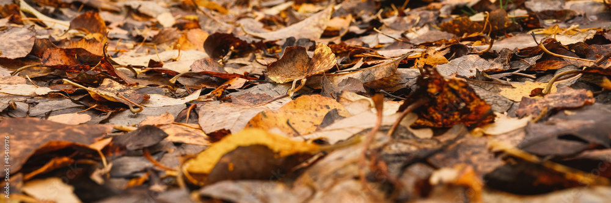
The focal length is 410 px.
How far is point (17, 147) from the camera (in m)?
0.199
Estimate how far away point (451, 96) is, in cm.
20.1
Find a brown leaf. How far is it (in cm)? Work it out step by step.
Pixel: (300, 108)
Endpoints: (246, 127), (341, 106)
Size in pixels = √((341 - 246)² + (127 - 106)²) = 97 px
True size ≈ 5.9 cm
Depth = focal length · true size / size in pixels = 410 · 5.9 / 97 = 24.9 cm
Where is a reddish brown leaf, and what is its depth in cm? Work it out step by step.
Pixel: (447, 102)
Endpoints: (415, 92), (493, 117)
Size in pixels = √((493 - 415)² + (117 - 92)²) = 82 px
True size ≈ 4.1 cm
Depth = focal length · true size / size in pixels = 410 · 4.1 / 82 = 20.5 cm
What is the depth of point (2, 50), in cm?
36.4
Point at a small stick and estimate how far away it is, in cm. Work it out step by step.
Pixel: (369, 137)
Endpoints: (361, 182), (380, 94)
Size in pixels = √((380 - 361)² + (182 - 94)²) = 90 px
True size ≈ 4.0 cm
Depth = focal length · true size / size in pixels = 410 · 4.0 / 90 = 18.2 cm
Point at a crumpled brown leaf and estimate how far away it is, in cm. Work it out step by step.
Pixel: (301, 63)
Endpoints: (267, 72), (334, 55)
Size in pixels = √((334 - 267)² + (72 - 55)²) = 69 px
True size ≈ 5.4 cm
Depth = focal length · true size / size in pixels = 410 · 5.4 / 69 = 32.1 cm
